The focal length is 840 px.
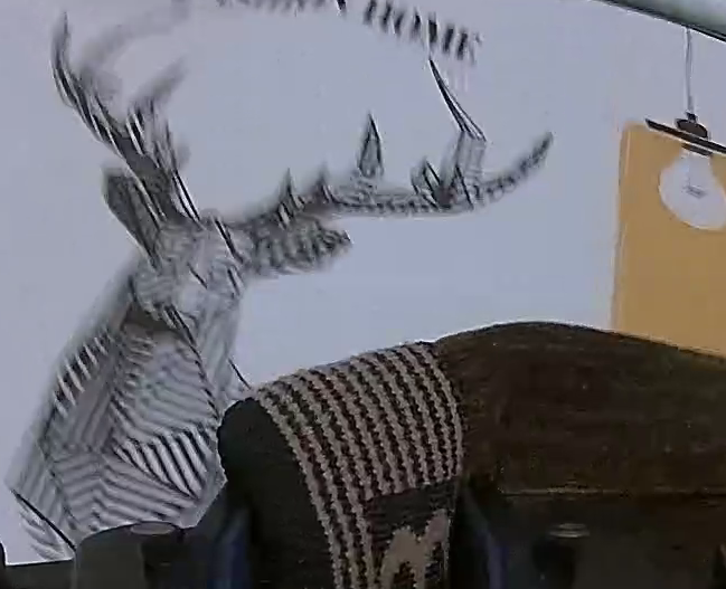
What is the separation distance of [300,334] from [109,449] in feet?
0.171

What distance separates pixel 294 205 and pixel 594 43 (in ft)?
0.445

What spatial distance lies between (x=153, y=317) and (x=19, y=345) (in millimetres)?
33

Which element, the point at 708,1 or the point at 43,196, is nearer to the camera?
the point at 43,196

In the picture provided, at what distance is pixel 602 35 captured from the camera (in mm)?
283

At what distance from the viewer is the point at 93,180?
21.4 centimetres

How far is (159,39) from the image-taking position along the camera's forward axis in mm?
251

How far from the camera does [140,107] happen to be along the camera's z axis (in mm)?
232

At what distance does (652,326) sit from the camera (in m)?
0.210

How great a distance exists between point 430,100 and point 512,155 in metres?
0.031

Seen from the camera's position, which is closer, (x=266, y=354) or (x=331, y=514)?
(x=331, y=514)

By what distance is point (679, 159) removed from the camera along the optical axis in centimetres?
25.0

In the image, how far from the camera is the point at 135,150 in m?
0.223

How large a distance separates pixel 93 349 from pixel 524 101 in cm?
15.2

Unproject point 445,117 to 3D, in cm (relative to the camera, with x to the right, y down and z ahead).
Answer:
(2.5, -5.3, 24.5)

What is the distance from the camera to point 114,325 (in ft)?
0.623

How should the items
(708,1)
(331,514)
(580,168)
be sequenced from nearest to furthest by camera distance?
(331,514) → (580,168) → (708,1)

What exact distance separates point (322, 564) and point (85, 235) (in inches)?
4.75

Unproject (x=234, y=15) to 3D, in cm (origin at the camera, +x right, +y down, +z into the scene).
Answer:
(-4.3, -9.2, 26.2)

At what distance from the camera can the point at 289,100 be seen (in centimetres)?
24.2

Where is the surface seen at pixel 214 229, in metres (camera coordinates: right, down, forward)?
(-0.038, -0.017, 0.210)

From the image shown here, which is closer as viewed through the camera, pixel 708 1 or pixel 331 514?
pixel 331 514

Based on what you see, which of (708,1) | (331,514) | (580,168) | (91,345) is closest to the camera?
(331,514)
